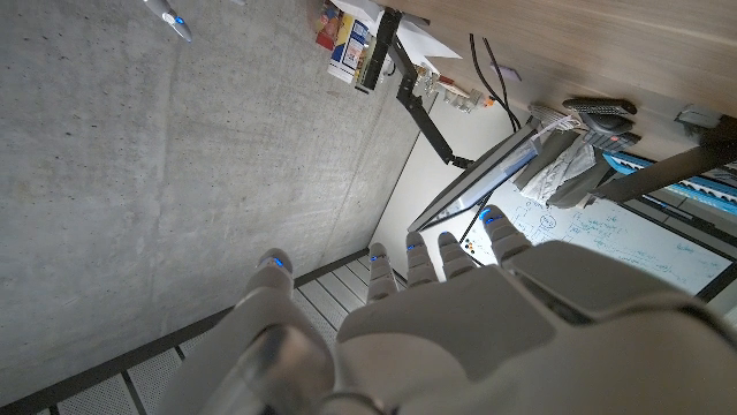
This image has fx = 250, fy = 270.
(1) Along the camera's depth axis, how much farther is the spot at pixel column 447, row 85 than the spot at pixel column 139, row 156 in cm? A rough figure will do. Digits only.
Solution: 49
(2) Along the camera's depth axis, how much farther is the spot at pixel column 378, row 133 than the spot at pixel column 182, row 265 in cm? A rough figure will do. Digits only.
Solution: 65
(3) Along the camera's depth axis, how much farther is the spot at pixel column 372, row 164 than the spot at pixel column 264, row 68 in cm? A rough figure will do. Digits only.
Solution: 96
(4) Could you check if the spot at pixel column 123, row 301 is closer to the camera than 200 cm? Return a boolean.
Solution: True
